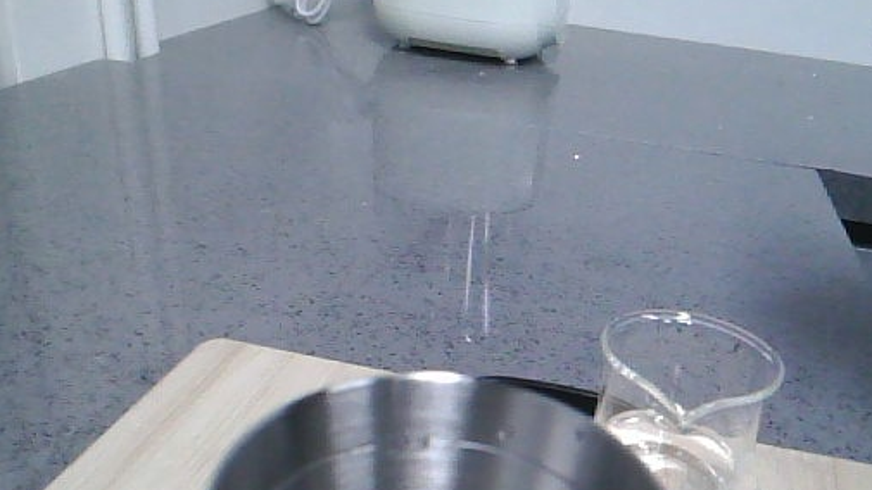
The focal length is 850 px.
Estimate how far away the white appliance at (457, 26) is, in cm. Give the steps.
True size ≈ 19.5 cm
Edge pixels: (384, 26), (563, 26)
Size in the image = 563 - 384 = 179 px
Distance = focal length × true size / size in the image = 850 × 19.5 / 179 = 92.6 cm
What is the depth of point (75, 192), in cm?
48.7
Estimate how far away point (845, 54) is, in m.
1.192
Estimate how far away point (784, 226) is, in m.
0.579
